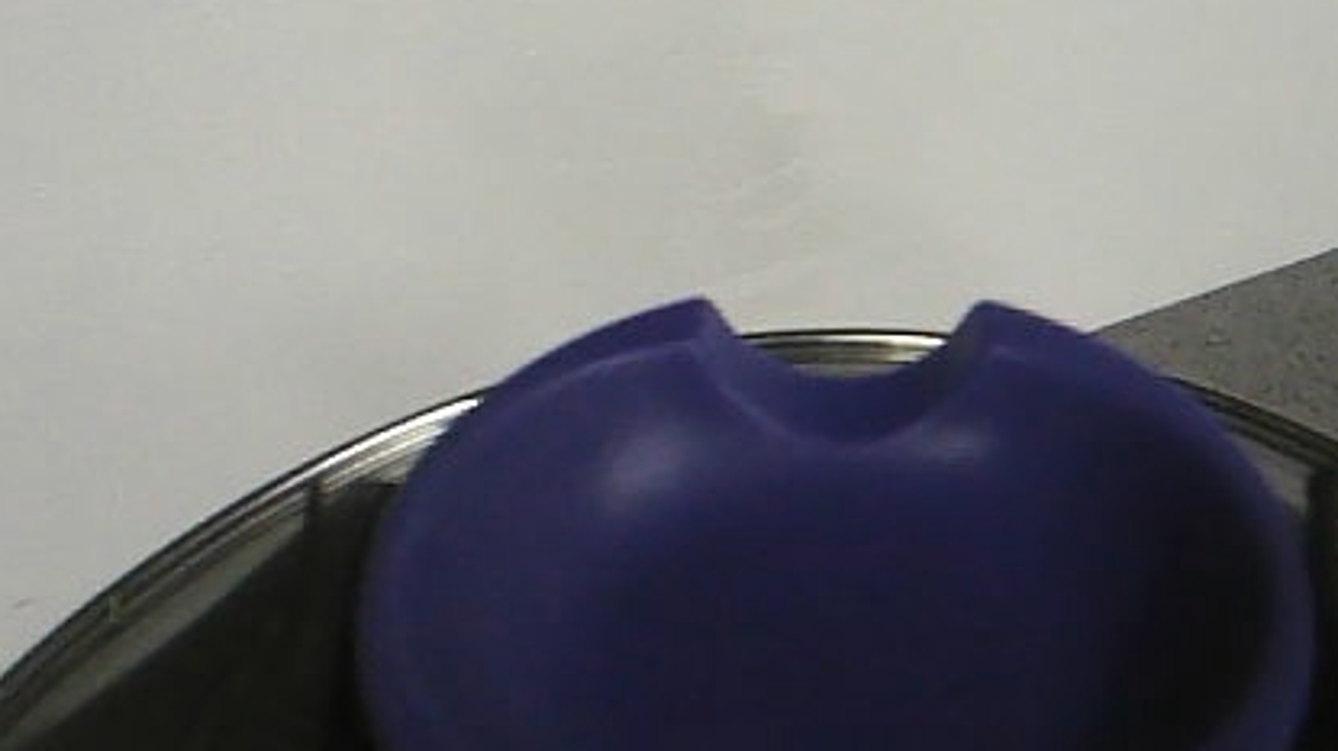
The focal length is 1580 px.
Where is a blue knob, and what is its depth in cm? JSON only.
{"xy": [814, 678], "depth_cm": 9.8}
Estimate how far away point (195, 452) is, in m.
0.38
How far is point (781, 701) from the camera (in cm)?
9.7
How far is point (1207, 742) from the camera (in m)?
0.09
